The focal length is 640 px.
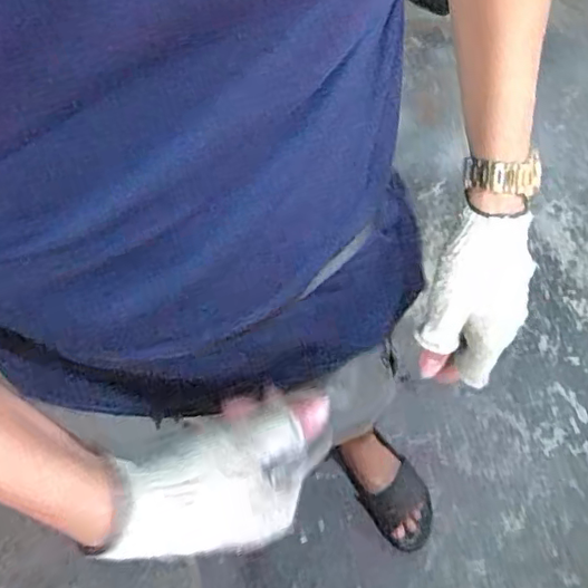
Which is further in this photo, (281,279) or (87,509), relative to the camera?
(281,279)

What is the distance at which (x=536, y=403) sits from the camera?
4.092 feet

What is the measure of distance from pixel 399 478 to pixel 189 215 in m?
1.007

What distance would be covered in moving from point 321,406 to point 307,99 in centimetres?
21.8

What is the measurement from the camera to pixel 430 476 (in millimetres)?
1212

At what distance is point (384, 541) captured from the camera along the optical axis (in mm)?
1177

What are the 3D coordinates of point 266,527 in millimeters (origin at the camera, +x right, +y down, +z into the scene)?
(-15, 138, 407)

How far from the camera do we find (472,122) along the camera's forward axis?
414mm

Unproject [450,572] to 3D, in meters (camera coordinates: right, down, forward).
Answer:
(0.274, 0.473, 1.153)

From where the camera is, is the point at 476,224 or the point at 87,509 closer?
the point at 87,509

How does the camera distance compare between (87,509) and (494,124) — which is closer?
(87,509)

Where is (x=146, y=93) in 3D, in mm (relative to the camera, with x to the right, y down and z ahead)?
(-52, -73, 228)

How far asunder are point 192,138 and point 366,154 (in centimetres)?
10.7

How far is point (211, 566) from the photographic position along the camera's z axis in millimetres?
1163

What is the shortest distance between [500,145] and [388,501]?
3.032ft

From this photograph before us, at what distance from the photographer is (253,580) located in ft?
3.816

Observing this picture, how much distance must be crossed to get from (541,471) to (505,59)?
1.000 meters

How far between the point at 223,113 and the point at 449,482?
1.088m

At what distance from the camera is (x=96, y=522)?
0.353 metres

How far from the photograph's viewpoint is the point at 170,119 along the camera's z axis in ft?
0.807

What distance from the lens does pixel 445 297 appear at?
1.429 ft
